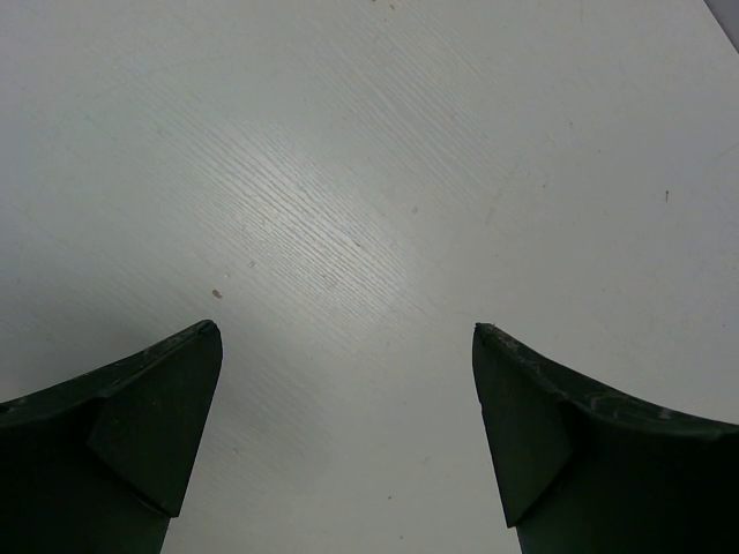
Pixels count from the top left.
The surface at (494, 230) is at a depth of 35.6 cm.
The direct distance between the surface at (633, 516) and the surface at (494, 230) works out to 30.7 cm.
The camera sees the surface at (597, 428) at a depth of 7.2 cm.
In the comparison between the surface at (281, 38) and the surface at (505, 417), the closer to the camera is the surface at (505, 417).
